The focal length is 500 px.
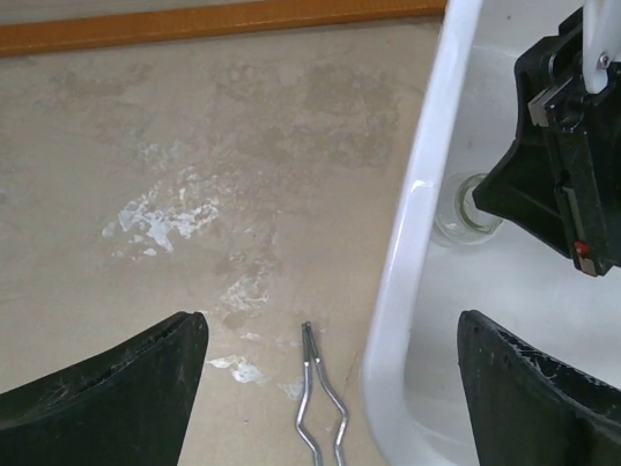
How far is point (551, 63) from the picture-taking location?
0.572 feet

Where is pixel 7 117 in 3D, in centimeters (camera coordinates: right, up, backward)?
(-21.4, 8.2, -37.2)

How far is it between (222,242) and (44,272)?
119mm

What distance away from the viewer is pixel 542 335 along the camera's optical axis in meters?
0.34

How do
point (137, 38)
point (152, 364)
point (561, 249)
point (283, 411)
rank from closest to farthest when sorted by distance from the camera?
point (152, 364) < point (561, 249) < point (283, 411) < point (137, 38)

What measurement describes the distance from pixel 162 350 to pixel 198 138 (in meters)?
0.28

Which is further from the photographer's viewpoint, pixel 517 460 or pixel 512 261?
pixel 512 261

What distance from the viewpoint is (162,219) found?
35.9 cm

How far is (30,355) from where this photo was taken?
1.106 feet

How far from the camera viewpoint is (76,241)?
354 millimetres

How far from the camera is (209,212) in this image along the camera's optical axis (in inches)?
14.18

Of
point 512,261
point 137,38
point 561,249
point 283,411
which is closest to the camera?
point 561,249

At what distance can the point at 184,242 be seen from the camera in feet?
1.17

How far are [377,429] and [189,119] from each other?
0.28 metres

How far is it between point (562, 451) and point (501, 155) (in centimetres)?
33.1

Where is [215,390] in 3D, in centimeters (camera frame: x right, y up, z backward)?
(-6.2, -10.4, -33.4)

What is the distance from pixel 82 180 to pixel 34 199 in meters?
0.03

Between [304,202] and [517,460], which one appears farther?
[304,202]

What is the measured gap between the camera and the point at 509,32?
38.0 cm

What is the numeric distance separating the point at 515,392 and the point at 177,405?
0.08 metres

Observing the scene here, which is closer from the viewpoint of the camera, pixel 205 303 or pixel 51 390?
pixel 51 390

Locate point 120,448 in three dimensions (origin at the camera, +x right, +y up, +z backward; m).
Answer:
(-0.036, -0.041, -0.097)

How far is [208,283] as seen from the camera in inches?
13.74
